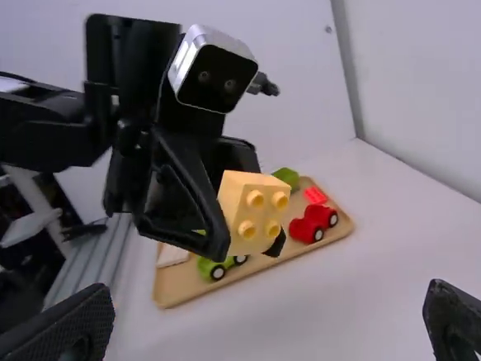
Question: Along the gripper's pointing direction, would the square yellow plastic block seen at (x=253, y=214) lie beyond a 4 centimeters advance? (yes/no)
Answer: Yes

